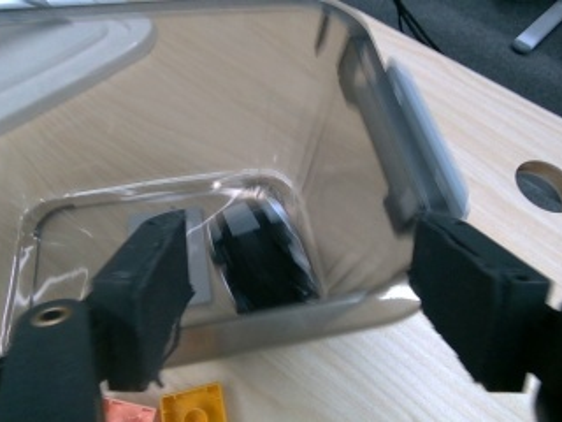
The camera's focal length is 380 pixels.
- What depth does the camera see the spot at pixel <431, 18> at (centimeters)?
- The camera is 148.0 centimeters from the spot at pixel <431, 18>.
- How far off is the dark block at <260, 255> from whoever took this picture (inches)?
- Close to 10.1 inches.
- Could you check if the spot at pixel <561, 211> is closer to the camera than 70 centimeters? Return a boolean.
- true
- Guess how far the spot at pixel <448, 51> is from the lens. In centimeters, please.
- That's 139.1 centimeters.
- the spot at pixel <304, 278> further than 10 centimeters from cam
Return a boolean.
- true
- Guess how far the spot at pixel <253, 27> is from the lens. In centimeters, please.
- Maybe 19.5 centimeters.
